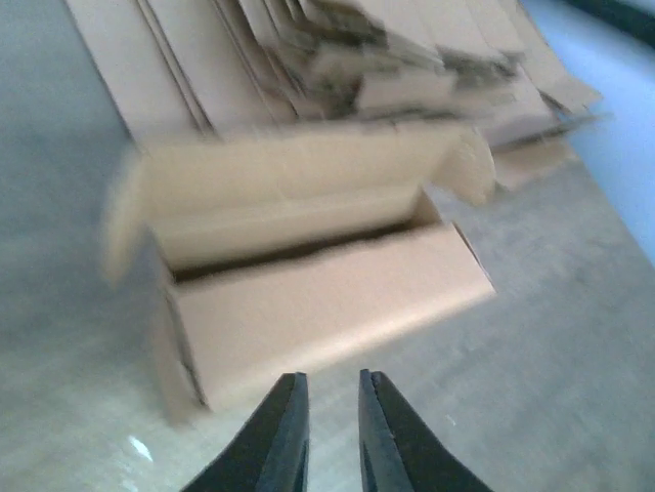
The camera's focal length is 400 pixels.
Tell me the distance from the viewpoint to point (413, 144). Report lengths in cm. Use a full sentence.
In camera coordinates, point (413, 144) has a depth of 22.3 centimetres.
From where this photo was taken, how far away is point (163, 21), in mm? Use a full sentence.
Measured from the camera, point (163, 21) is 316 millimetres away.
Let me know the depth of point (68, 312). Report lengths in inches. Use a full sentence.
The camera is separated from point (68, 312) by 8.7 inches.
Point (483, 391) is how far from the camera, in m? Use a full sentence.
The z-distance from the camera to point (483, 391) is 0.325 metres.
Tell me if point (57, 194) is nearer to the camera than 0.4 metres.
yes
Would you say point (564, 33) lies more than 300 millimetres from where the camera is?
yes
